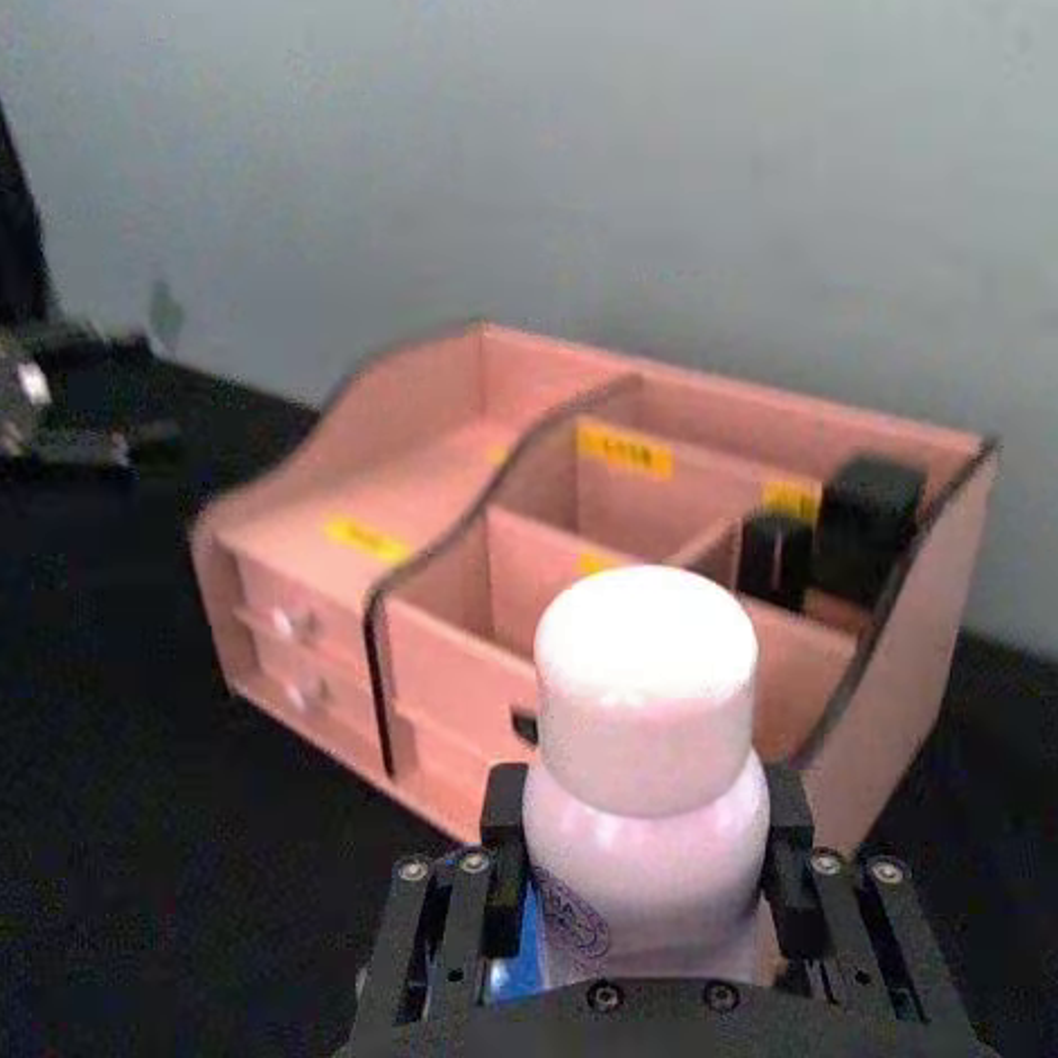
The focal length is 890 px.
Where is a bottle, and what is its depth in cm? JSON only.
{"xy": [644, 800], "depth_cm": 12.9}
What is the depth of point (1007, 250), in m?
0.398
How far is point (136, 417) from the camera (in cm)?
72.6
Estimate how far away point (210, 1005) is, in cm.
28.3
